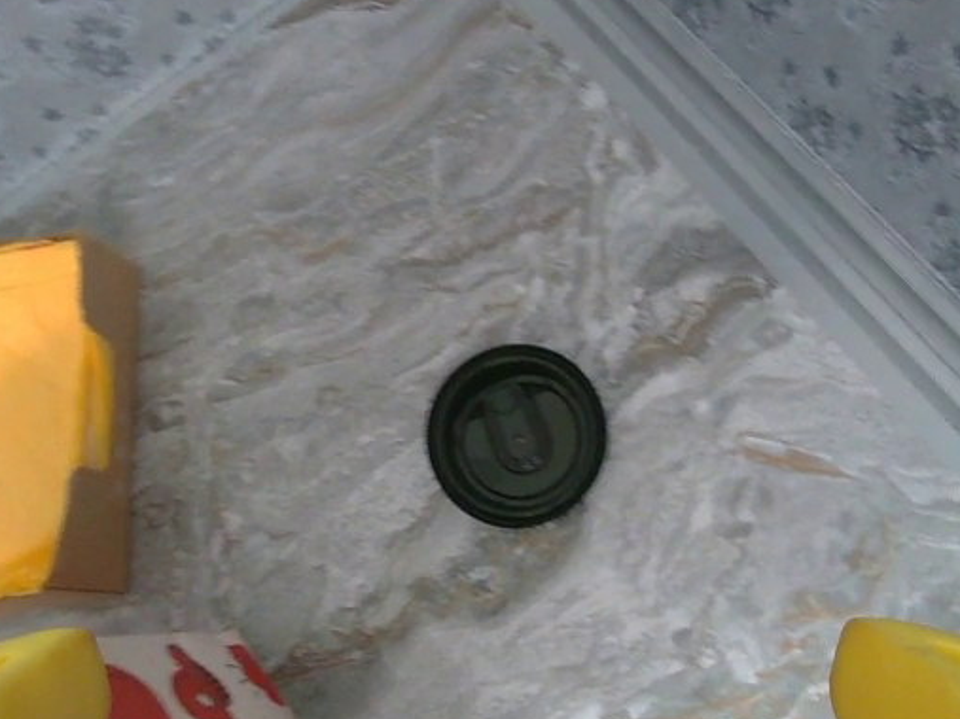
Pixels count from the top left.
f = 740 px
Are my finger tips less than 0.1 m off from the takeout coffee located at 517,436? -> nope
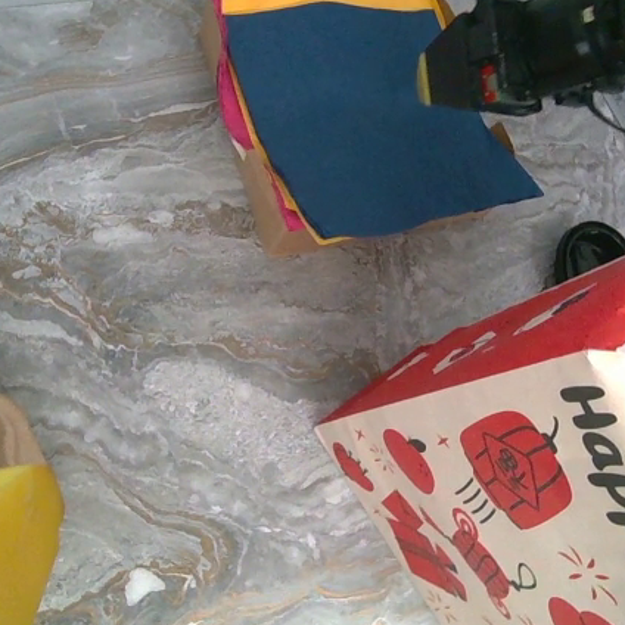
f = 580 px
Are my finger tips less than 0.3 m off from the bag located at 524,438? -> yep
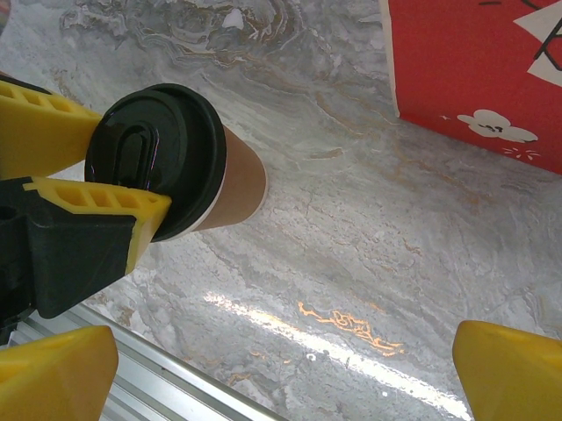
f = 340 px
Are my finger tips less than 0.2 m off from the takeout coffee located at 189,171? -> yep
